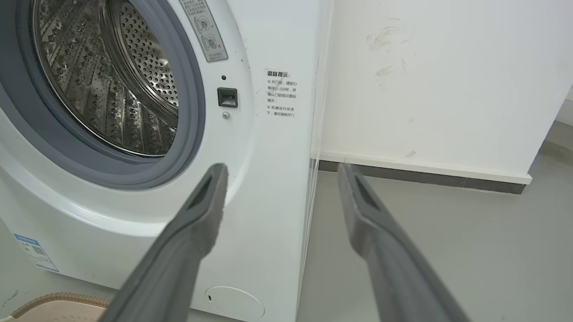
How far from the camera would you say the spot at pixel (54, 132) is, in cm? Answer: approx. 44.4 centimeters
Farther one, the spot at pixel (201, 68) or the spot at pixel (185, 248)? Answer: the spot at pixel (201, 68)
Tell me the distance from the viewpoint to the spot at pixel (259, 75). (Unit: cm) Answer: approx. 27.8 centimeters
